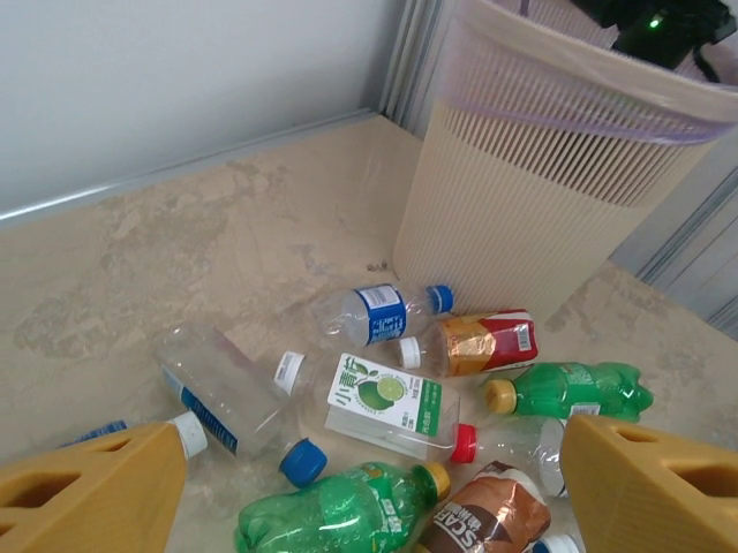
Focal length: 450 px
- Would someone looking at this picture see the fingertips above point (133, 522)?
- yes
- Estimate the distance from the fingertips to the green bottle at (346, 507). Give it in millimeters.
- 230 mm
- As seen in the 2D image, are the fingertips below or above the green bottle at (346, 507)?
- above
